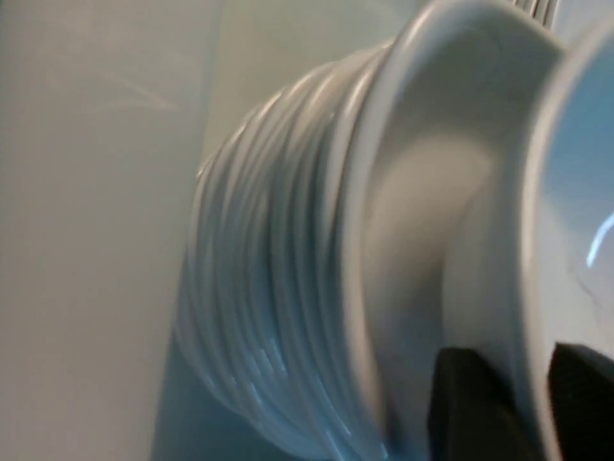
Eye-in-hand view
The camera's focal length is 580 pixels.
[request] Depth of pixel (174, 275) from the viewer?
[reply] 222mm
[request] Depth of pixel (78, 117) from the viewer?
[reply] 210mm
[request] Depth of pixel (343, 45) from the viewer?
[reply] 276mm
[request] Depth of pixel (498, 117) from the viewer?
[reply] 155mm
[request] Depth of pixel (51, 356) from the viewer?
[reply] 202mm
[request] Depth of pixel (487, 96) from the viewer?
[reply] 152mm
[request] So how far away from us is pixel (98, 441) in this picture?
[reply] 210mm
